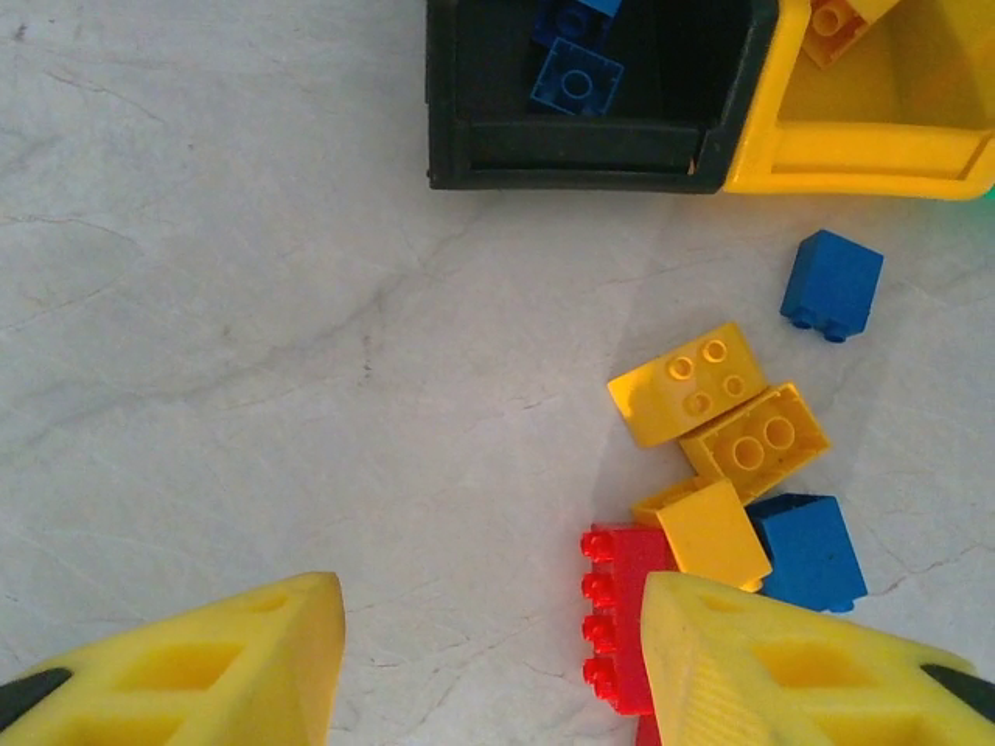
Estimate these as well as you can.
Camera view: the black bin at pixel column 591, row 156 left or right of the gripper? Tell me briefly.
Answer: Easy: right.
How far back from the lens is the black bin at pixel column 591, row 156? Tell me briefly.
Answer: Approximately 23.7 centimetres.
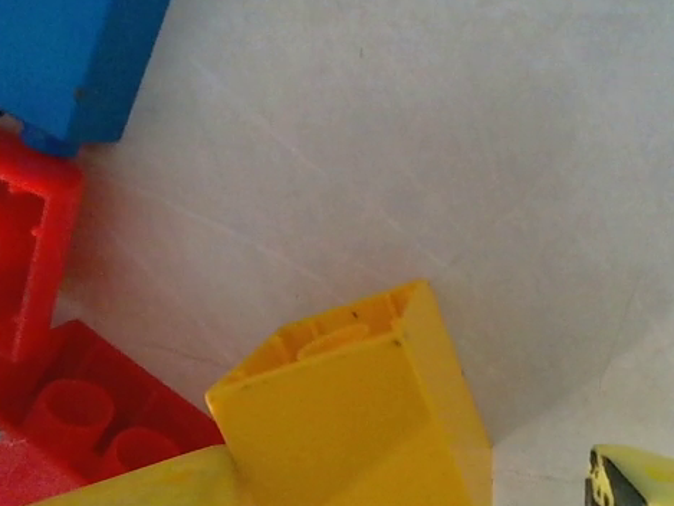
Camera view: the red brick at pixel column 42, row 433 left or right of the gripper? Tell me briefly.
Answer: Easy: left.
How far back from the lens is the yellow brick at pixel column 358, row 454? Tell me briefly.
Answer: Approximately 8.2 centimetres.
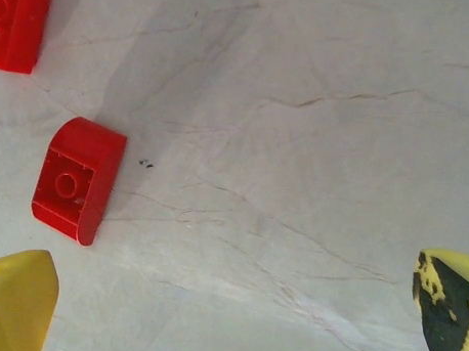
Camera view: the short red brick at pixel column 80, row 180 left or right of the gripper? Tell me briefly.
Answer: Easy: left.
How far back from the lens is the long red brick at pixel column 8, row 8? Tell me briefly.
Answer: Approximately 21.5 centimetres.
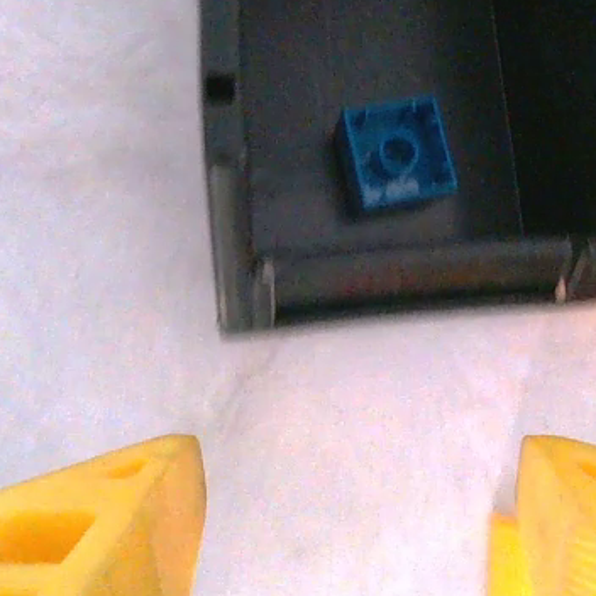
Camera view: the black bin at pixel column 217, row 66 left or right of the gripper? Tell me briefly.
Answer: Easy: left.
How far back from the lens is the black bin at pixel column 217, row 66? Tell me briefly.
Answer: Approximately 15.3 centimetres.
